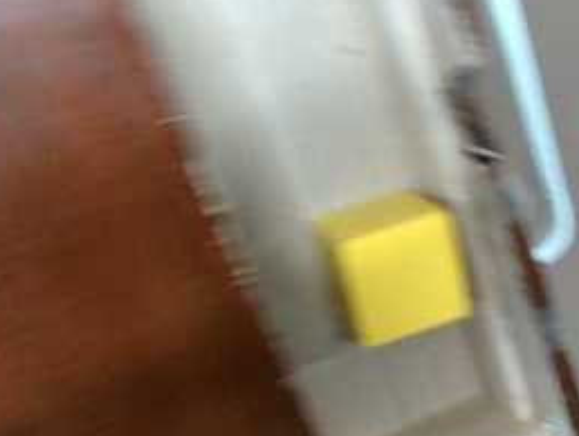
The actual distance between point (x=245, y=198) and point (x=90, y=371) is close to 12 centimetres.
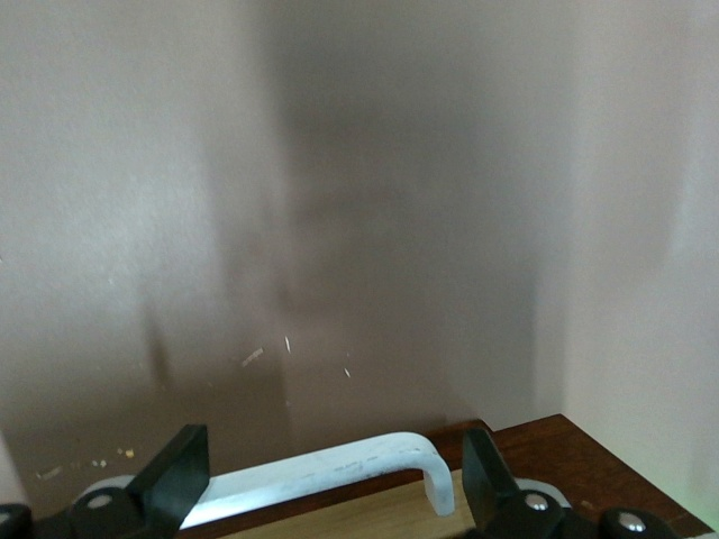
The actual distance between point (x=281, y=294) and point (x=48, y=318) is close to 13 centimetres.
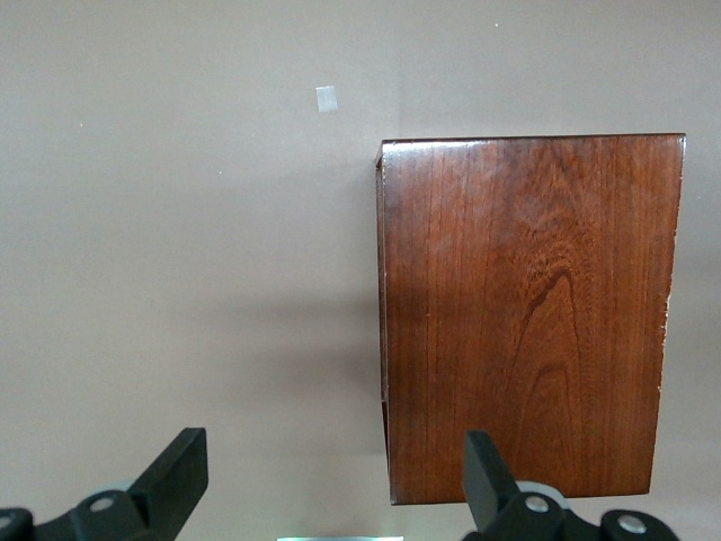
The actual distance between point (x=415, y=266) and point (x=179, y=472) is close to 28 centimetres.
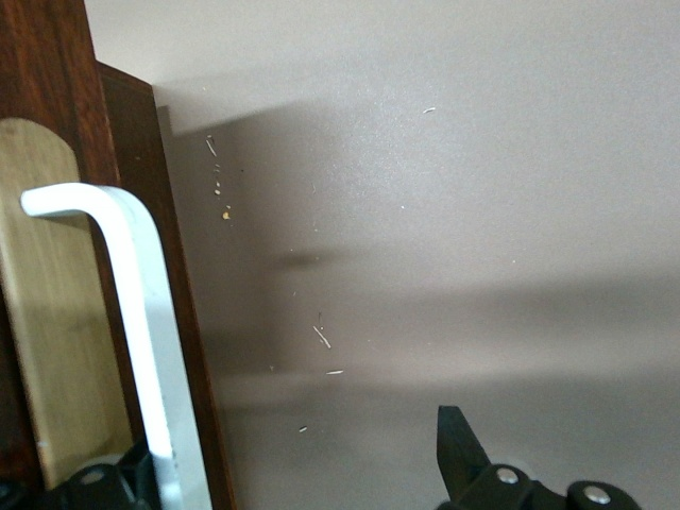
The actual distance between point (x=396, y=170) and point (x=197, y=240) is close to 14 centimetres.
